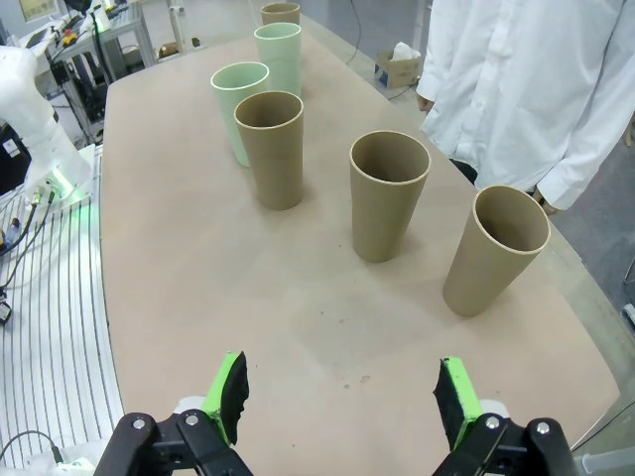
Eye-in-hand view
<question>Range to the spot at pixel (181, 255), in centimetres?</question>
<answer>~49cm</answer>
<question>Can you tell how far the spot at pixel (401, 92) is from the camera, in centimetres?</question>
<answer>~235cm</answer>
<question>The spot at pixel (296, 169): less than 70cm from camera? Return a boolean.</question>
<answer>true</answer>
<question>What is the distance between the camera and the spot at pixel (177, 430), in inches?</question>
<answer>~3in</answer>
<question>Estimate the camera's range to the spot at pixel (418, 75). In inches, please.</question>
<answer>~95in</answer>
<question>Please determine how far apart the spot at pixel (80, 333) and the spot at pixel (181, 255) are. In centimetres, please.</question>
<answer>~31cm</answer>
